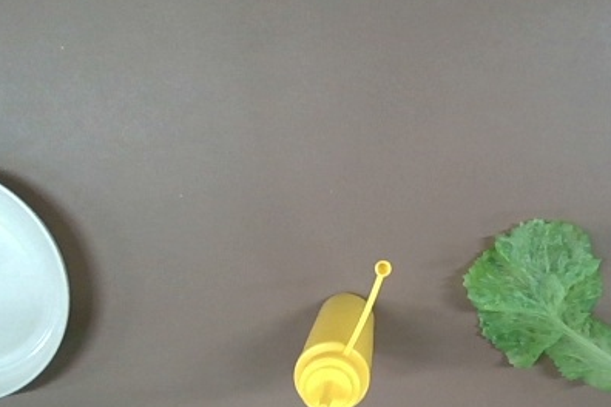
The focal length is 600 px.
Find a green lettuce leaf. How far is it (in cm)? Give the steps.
Location: (533, 285)
Opposite edges: (511, 229), (576, 377)
Span in pixels = √((576 − 511)² + (377 − 229)²) = 162 px
Real span ≈ 13.7 cm
Depth = focal length × real span ÷ span in pixels = 600 × 13.7 ÷ 162 = 50.7 cm
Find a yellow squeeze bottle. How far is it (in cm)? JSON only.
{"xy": [337, 358], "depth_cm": 36.5}
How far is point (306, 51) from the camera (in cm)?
46.5
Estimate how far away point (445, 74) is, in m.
0.471
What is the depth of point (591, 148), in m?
0.486
